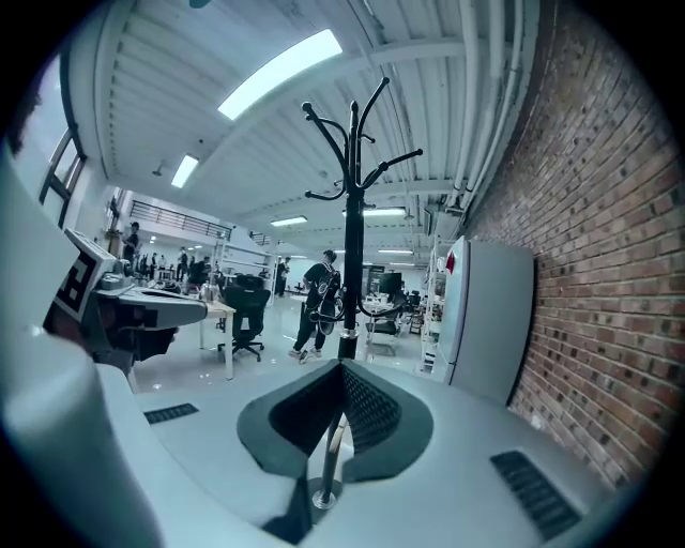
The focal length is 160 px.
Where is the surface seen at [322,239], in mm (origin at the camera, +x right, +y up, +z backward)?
(-585, 1027, -4447)

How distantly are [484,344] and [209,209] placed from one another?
6.062 metres

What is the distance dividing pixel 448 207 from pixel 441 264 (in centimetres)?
105.6

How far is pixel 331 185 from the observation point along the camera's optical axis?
9.305ft

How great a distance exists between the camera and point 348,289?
40.9 centimetres

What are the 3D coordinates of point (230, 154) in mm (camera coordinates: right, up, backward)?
(-1761, 1893, -1866)

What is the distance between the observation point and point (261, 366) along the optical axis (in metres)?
1.747

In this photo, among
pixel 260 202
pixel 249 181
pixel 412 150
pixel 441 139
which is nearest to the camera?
pixel 441 139

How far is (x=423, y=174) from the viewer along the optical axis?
2203mm

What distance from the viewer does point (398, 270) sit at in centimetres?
449.3

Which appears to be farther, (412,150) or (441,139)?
(412,150)

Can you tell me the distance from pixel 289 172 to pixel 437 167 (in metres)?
2.399

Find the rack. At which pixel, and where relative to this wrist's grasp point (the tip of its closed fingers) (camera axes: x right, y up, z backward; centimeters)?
[350,236], offset (2.5, 15.5, -29.9)

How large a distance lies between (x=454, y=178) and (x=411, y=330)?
3.632 meters

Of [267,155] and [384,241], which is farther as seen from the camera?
[384,241]

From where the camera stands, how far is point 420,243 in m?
4.127

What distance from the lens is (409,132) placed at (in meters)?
1.466

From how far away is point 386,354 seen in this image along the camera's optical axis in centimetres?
260.2
